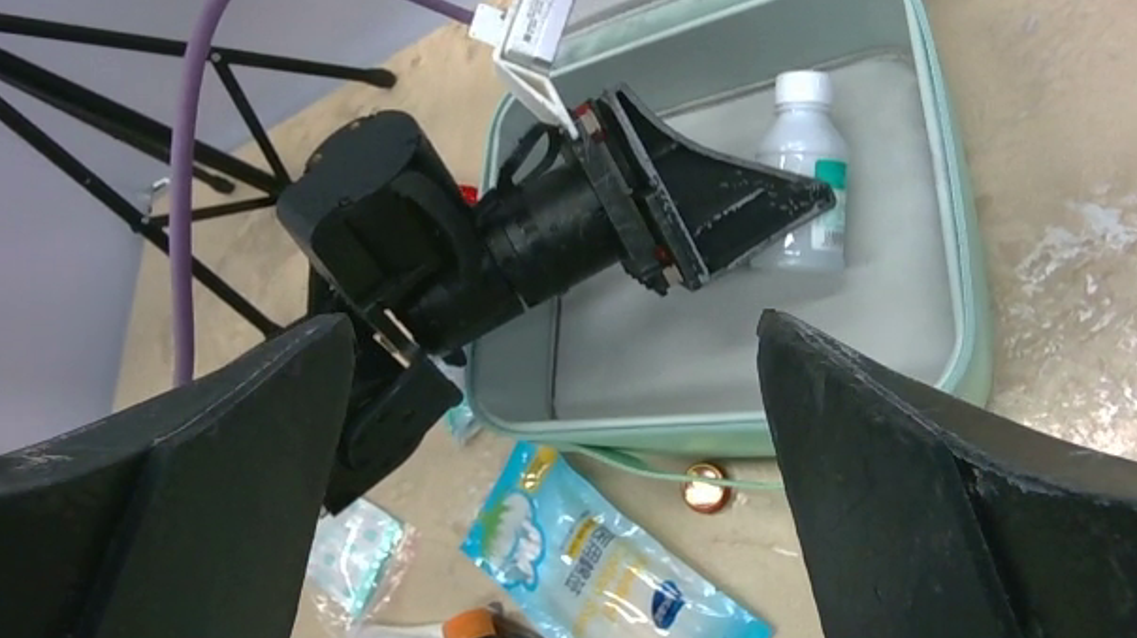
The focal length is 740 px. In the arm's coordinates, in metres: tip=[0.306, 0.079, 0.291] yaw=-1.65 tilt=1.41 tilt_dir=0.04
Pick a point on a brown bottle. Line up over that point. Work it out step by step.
Brown bottle: pixel (460, 635)
Spot straight below the gripper: (895, 500)
Offset right in the picture ~ -0.234 m
Offset up in the picture ~ -0.055 m
Picture right, in the arm's axes = (cos(yaw), sin(yaw)) = (cos(-1.65), sin(-1.65)) = (-0.079, -0.997)
Picture up, in the arm's axes = (-sin(yaw), cos(yaw)) = (0.997, -0.079)
Move = offset right * picture right + offset up * picture up = -0.234 * (-0.079, -0.997) + (-0.055) * (0.997, -0.079) = (-0.036, 0.238) m
New position = tip + move = (0.306, 0.079) + (-0.036, 0.238) = (0.270, 0.317) m
Length of the move = sqrt((-0.036)**2 + 0.238**2) = 0.241 m
Lined up already (within 0.02 m)? 0.241 >= 0.02, so no
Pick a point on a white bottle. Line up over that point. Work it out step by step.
White bottle: pixel (802, 143)
Spot straight below the gripper: (895, 500)
Offset right in the picture ~ 0.005 m (measured in the arm's xy plane; from this camera angle, the point appears left of the landing spot)
Offset up in the picture ~ 0.161 m
Picture right, in the arm's axes = (cos(yaw), sin(yaw)) = (cos(-1.65), sin(-1.65)) = (-0.079, -0.997)
Picture up, in the arm's axes = (-sin(yaw), cos(yaw)) = (0.997, -0.079)
Move = offset right * picture right + offset up * picture up = 0.005 * (-0.079, -0.997) + 0.161 * (0.997, -0.079) = (0.160, -0.018) m
New position = tip + move = (0.306, 0.079) + (0.160, -0.018) = (0.466, 0.061) m
Length of the move = sqrt(0.160**2 + (-0.018)**2) = 0.161 m
Lined up already (within 0.02 m)? 0.161 >= 0.02, so no
